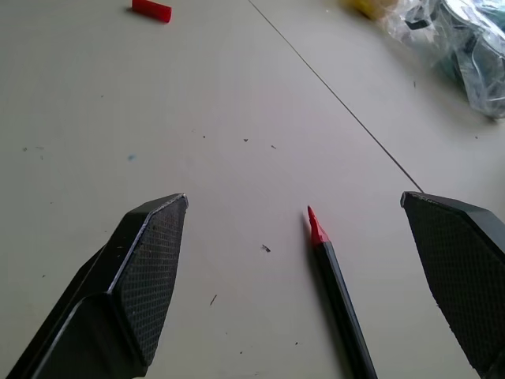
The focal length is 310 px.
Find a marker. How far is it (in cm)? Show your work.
Location: (334, 285)
Endpoints: (328, 297), (347, 290)
Span in pixels = √((347 - 328)² + (297 - 290)²) = 20 px
Actual span ≈ 1.1 cm
Distance = focal length × actual span / span in pixels = 310 × 1.1 / 20 = 17.1 cm
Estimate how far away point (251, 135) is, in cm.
23.2
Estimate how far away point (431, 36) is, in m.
0.410
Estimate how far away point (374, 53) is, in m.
0.395
